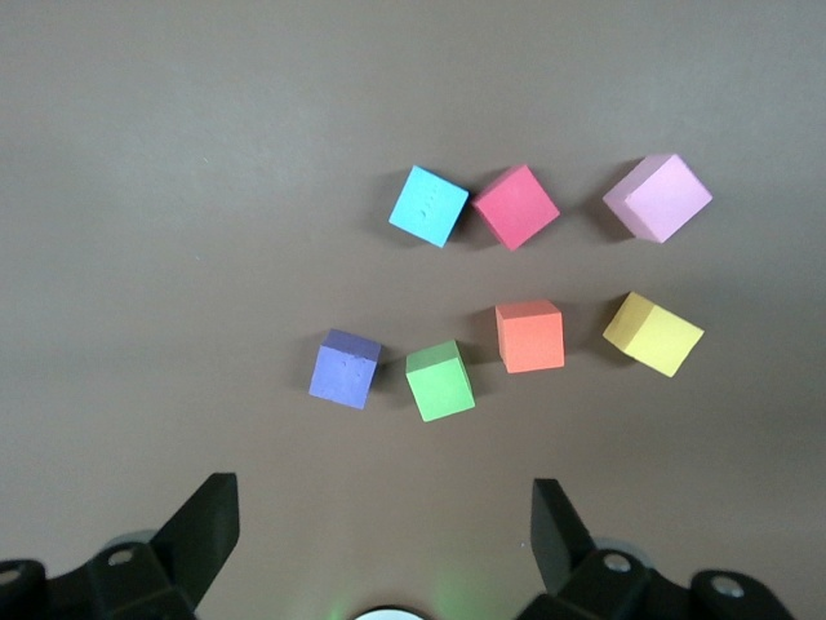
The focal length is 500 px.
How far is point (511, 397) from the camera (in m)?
0.61
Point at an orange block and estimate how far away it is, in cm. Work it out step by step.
Pixel: (532, 345)
Edge pixels: (527, 302), (535, 369)
Size in pixels = √((535 - 527)² + (369 - 302)²) = 67 px
Real size ≈ 7.3 cm
Distance from the camera = focal length × real size / size in pixels = 500 × 7.3 / 67 = 54.5 cm
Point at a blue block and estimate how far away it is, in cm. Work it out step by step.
Pixel: (429, 206)
Edge pixels: (414, 234), (442, 178)
Size in pixels = √((442 - 414)² + (234 - 178)²) = 63 px
Real size ≈ 5.9 cm
Distance from the camera = focal length × real size / size in pixels = 500 × 5.9 / 63 = 46.8 cm
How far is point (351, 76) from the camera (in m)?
0.51
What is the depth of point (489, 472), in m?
0.63
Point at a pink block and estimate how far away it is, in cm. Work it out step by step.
Pixel: (514, 206)
Edge pixels: (496, 180), (535, 233)
Size in pixels = √((535 - 496)² + (233 - 180)²) = 66 px
Real size ≈ 6.5 cm
Distance from the camera = focal length × real size / size in pixels = 500 × 6.5 / 66 = 49.2 cm
